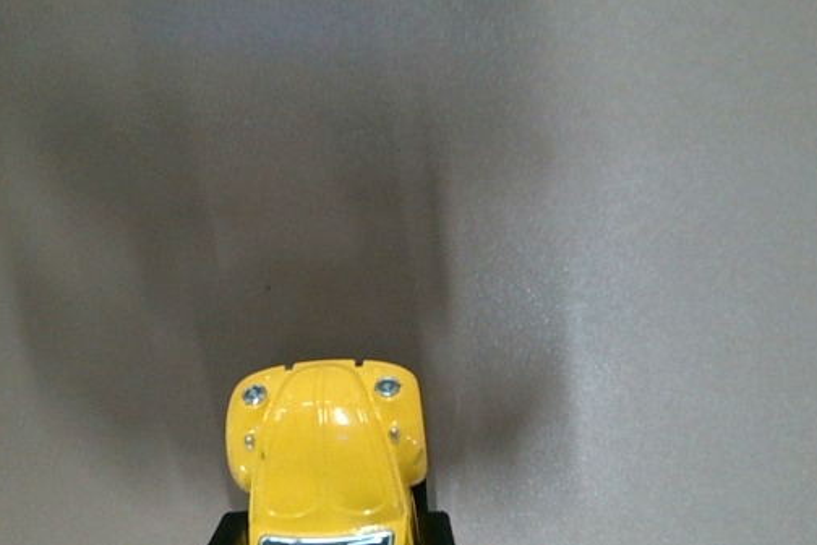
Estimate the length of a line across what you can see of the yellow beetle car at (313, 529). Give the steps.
Physical span ≈ 3.4 cm
Opposite edges: (249, 530), (415, 528)
Span in pixels = √((415 − 249)² + (530 − 528)²) = 166 px
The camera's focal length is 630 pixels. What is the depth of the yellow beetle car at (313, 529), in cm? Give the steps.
Depth = focal length × physical span ÷ span in pixels = 630 × 3.4 ÷ 166 = 12.9 cm
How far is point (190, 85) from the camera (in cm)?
15.1
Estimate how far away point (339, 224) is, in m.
0.154
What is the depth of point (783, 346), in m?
0.150
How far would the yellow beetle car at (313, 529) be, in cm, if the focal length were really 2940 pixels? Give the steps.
Depth = focal length × physical span ÷ span in pixels = 2940 × 3.4 ÷ 166 = 60.2 cm
